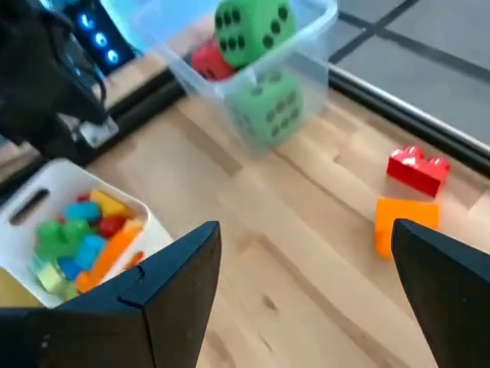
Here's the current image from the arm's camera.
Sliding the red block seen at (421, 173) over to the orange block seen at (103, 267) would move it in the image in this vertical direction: down.
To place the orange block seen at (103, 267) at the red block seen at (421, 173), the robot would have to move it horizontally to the right in the image.
